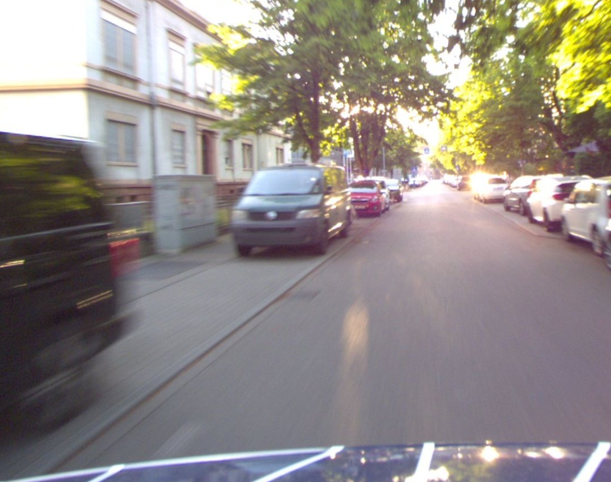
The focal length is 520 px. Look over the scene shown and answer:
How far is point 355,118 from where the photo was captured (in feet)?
86.4

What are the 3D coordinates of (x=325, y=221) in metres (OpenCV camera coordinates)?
(0.54, -0.43, 11.24)

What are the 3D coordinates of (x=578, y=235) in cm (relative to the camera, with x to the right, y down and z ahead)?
(567, -6, 982)

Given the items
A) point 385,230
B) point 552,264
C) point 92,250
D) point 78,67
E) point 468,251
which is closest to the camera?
point 92,250

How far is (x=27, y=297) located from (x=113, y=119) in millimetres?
19197

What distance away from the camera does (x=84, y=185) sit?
14.2 feet

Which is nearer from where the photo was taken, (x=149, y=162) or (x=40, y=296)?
(x=40, y=296)

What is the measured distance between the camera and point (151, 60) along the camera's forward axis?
2358 cm

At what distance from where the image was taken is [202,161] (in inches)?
1088

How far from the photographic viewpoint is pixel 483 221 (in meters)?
17.3

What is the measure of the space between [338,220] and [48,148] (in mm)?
9899

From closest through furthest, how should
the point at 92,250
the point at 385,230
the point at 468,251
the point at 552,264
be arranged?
the point at 92,250
the point at 552,264
the point at 468,251
the point at 385,230

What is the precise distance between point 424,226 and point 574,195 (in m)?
6.94

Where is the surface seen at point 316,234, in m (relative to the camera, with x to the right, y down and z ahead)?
(0.34, -0.16, 10.85)

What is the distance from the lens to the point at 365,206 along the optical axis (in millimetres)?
20318

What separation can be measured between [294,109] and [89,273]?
1356 cm

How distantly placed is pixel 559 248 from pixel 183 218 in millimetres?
8398

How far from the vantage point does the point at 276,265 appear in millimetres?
10921

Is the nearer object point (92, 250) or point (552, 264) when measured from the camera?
point (92, 250)

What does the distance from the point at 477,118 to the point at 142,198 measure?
2286 centimetres

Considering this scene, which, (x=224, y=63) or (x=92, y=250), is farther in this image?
(x=224, y=63)

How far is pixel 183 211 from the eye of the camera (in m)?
12.3

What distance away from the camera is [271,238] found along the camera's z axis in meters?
10.8
